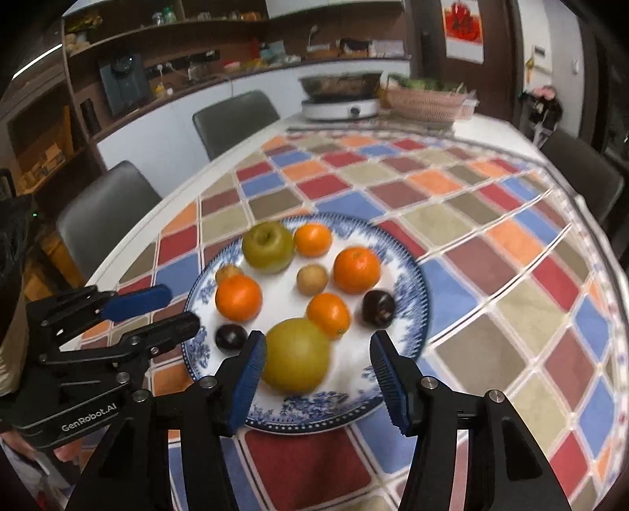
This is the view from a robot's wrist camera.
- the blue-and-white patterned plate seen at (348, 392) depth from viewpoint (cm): 14.1
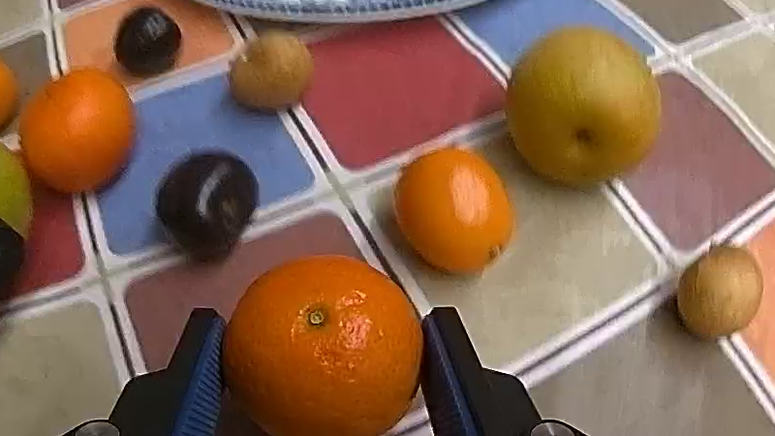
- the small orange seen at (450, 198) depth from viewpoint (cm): 14.6
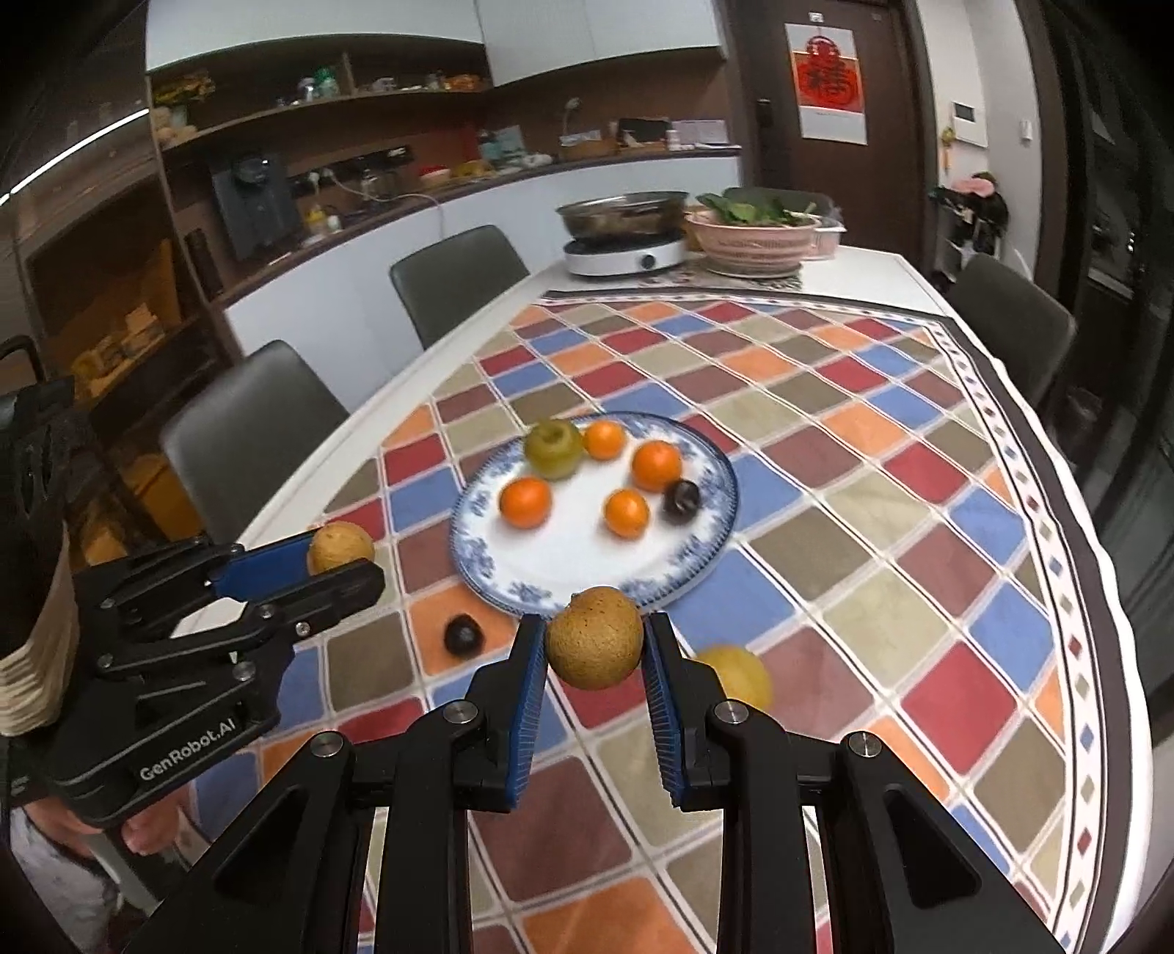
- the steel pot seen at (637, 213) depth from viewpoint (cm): 64.5
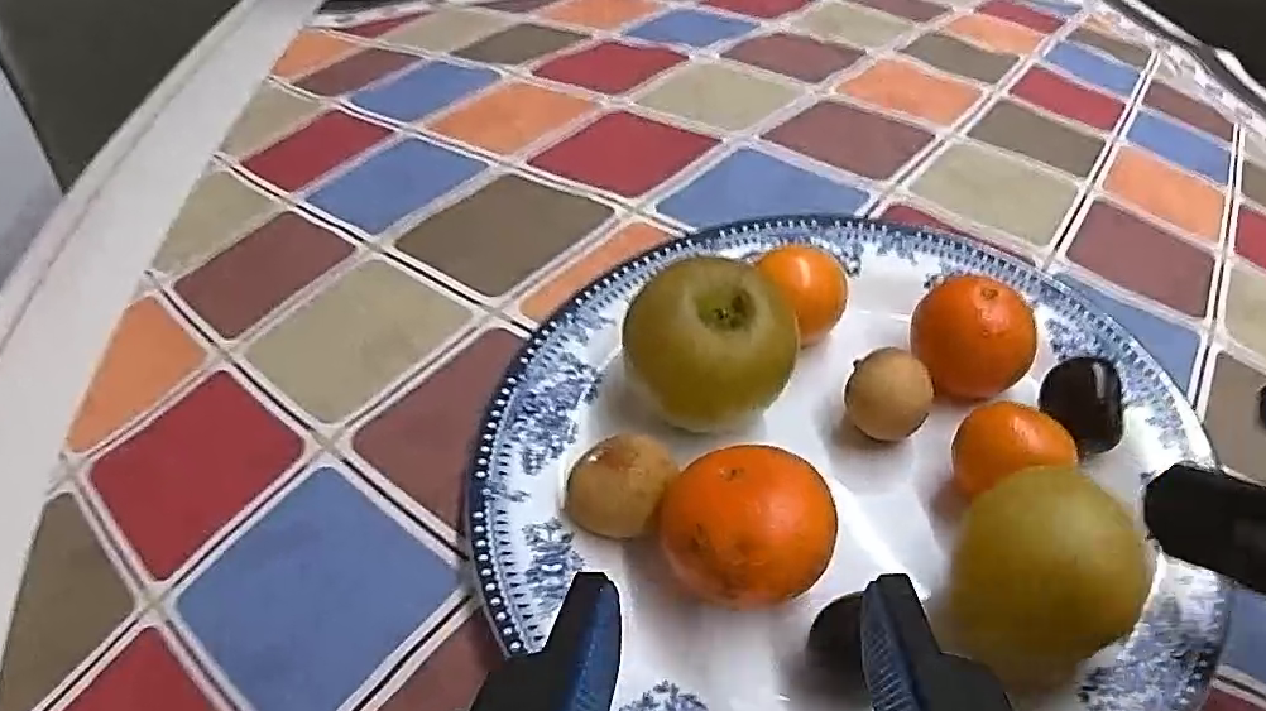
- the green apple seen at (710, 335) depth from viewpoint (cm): 19.5
